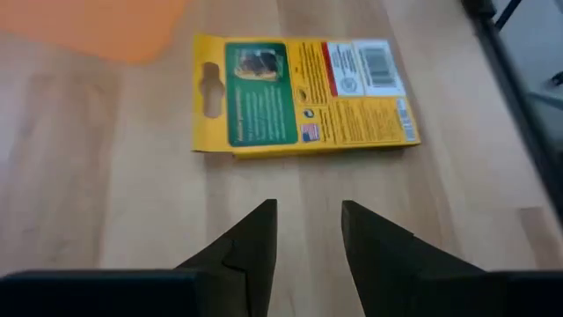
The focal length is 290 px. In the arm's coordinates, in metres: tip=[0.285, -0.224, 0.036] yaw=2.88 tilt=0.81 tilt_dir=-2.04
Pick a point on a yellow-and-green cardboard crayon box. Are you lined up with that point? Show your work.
Yellow-and-green cardboard crayon box: at (315, 99)
Spot straight below the gripper: (293, 226)
Gap right in the image ≈ 0.008 m
Gap up in the image ≈ 0.062 m
Image right, in the arm's axes = (cos(yaw), sin(yaw)) = (cos(2.88), sin(2.88)) = (-0.966, 0.259)
Image up, in the arm's axes = (-sin(yaw), cos(yaw)) = (-0.259, -0.966)
Move = gap right × image right + gap up × image up = 0.008 × (-0.966, 0.259) + 0.062 × (-0.259, -0.966) = (-0.024, -0.058) m
New position = tip + move = (0.285, -0.224) + (-0.024, -0.058) = (0.261, -0.282) m
Distance to move = √((-0.024)² + (-0.058)²) = 0.063 m
Lined up (within 0.02 m)? 0.063 ≥ 0.02, so no
